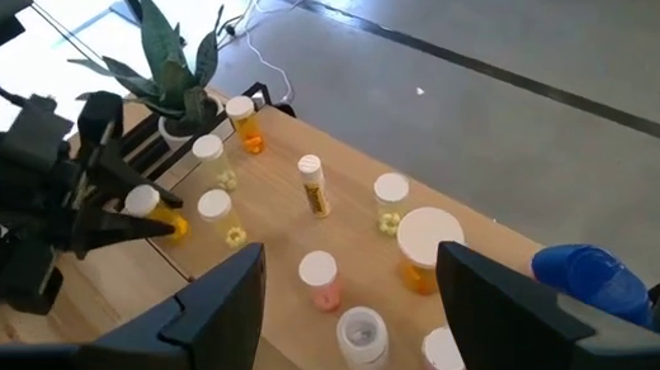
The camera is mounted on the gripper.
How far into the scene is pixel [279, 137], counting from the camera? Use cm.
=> I'd estimate 44.4 centimeters.
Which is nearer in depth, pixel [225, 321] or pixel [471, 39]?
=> Looks like pixel [225, 321].
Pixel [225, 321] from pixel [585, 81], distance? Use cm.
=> The distance is about 211.1 centimeters.
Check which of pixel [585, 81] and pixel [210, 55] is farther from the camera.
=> That would be pixel [585, 81].
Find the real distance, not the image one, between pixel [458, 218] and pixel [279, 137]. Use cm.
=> That's roughly 20.2 centimeters.
